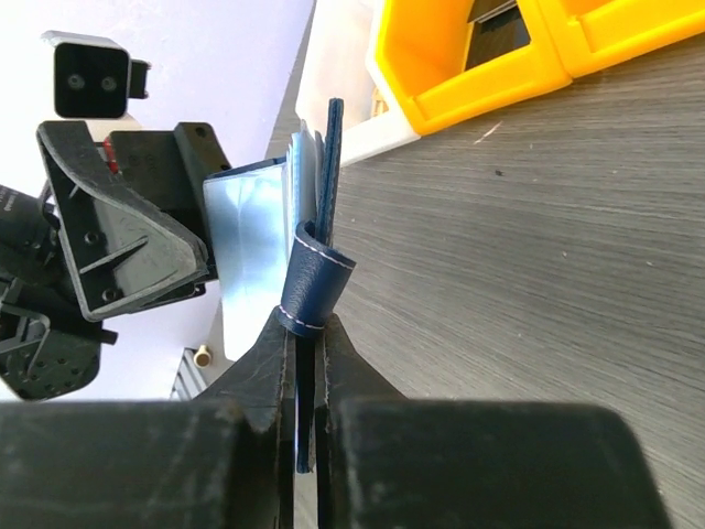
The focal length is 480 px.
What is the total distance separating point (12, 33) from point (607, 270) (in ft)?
2.310

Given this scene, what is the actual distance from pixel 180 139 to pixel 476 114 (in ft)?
0.628

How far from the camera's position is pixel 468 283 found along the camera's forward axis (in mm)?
327

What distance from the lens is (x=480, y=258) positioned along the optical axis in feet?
1.064

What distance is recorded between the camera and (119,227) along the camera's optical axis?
211mm

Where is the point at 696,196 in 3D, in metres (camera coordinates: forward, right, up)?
(0.229, 0.158, 0.031)

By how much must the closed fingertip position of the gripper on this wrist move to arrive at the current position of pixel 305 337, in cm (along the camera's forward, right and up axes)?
(-3.5, 0.2, 0.0)

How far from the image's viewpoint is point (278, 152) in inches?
25.98

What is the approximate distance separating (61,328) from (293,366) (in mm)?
286

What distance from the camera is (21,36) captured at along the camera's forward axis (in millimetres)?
571

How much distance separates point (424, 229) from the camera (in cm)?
37.6

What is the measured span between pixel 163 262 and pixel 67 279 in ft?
0.524

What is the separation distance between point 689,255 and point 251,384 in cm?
22.2

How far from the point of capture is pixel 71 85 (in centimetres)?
25.3

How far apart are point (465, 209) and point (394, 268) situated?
79 mm

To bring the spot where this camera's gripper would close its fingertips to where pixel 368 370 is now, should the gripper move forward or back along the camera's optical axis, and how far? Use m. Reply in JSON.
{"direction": "back", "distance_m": 0.055}

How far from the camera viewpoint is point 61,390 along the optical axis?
13.12 inches

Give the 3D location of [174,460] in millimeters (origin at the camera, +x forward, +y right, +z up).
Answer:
(31, -12, -13)

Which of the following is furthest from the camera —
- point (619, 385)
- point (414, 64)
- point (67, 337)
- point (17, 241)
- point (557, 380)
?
point (414, 64)

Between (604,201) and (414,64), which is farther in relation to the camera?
(414,64)

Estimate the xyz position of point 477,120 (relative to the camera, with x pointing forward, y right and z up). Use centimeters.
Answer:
(35.6, 9.1, 10.5)

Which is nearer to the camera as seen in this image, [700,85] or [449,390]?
[700,85]

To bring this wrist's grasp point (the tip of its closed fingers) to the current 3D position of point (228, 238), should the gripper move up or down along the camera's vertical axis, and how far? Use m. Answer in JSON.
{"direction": "up", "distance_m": 0.029}

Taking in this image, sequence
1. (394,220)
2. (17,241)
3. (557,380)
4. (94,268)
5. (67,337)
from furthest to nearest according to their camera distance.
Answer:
(394,220)
(67,337)
(17,241)
(557,380)
(94,268)

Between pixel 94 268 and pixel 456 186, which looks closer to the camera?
pixel 94 268

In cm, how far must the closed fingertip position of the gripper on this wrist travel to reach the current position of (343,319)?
29.0

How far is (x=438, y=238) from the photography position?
361mm
